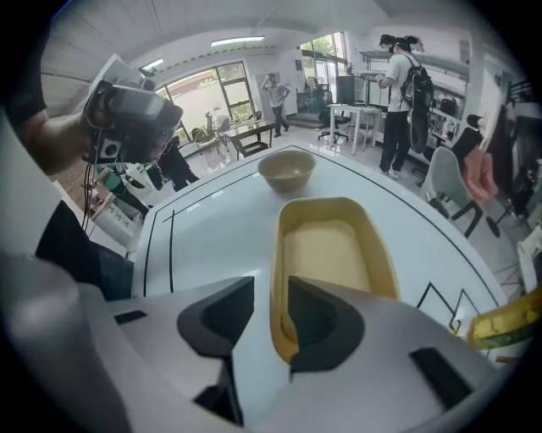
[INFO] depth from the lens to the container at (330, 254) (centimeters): 15
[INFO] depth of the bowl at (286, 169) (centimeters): 29
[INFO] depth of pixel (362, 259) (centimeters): 13
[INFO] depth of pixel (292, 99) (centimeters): 349
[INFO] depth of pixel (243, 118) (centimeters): 377
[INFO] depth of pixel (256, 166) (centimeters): 36
